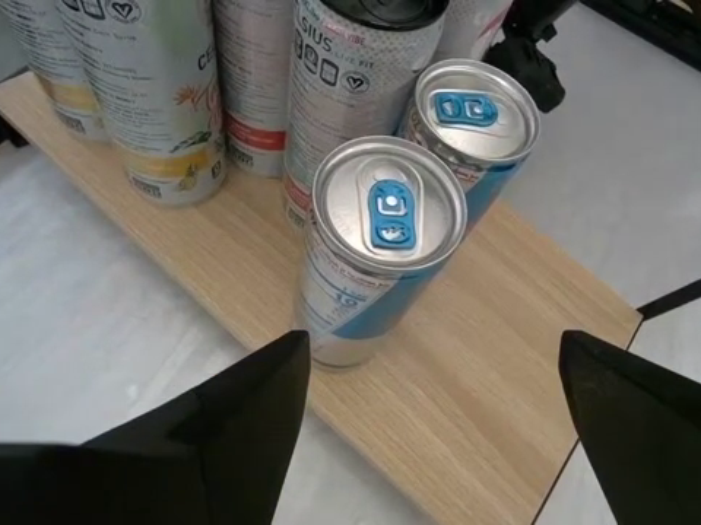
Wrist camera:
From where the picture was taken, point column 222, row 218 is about 29.0 centimetres away.
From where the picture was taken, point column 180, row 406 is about 7.0 centimetres away.
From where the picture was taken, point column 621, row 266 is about 38.3 centimetres away.
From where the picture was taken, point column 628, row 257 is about 38.9 centimetres away.
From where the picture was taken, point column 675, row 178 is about 44.2 centimetres away.
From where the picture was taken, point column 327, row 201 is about 15.0 centimetres away.
